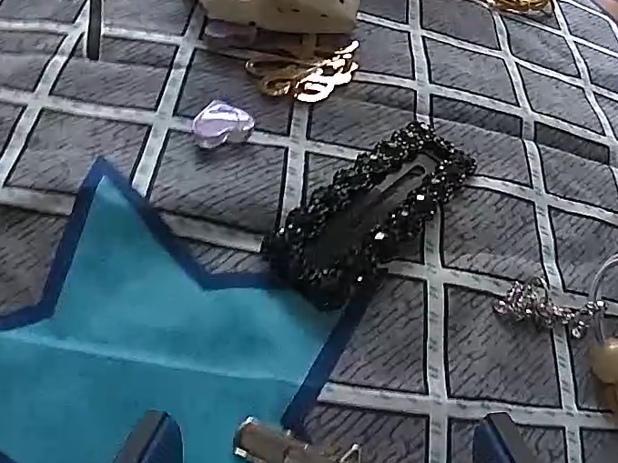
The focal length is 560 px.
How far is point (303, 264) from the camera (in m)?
0.147
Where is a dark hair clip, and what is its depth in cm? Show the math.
Location: (331, 247)
Endpoints: (334, 175), (402, 244)
Size in the image = √((402 - 334)² + (244 - 175)²) = 97 px
Physical size ≈ 2.8 cm
Distance = focal length × physical size / size in the image = 560 × 2.8 / 97 = 16.2 cm
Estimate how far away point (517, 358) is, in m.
0.153
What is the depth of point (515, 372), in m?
0.151
